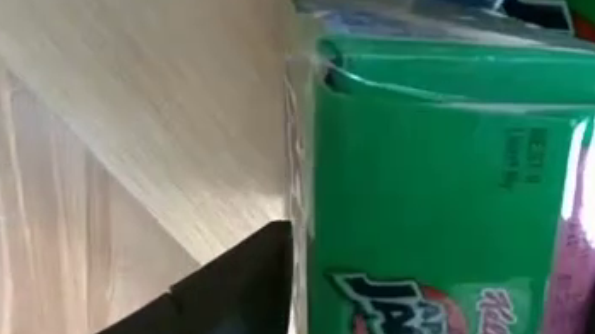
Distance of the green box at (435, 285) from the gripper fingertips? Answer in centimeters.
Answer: 3.9
